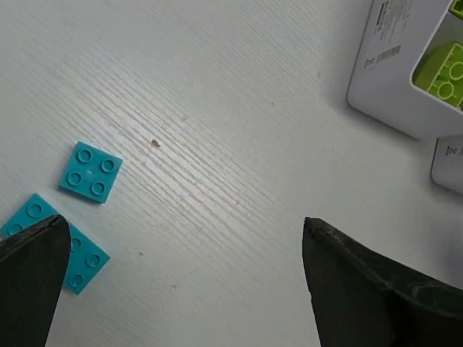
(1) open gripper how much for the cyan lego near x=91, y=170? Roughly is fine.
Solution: 3 cm, roughly.
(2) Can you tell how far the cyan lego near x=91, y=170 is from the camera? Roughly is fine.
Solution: Close to 27 cm.
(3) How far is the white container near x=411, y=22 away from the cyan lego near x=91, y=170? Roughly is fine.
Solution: The distance is about 25 cm.
